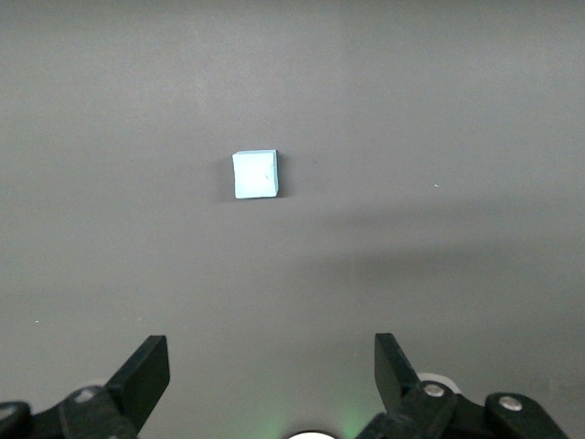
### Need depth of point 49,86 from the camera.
Approximately 53cm.

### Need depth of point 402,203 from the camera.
Approximately 56cm.

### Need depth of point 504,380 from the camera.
Approximately 63cm.

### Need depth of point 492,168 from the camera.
Approximately 54cm.

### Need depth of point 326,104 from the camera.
Approximately 53cm.

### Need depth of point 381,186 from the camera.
Approximately 55cm.

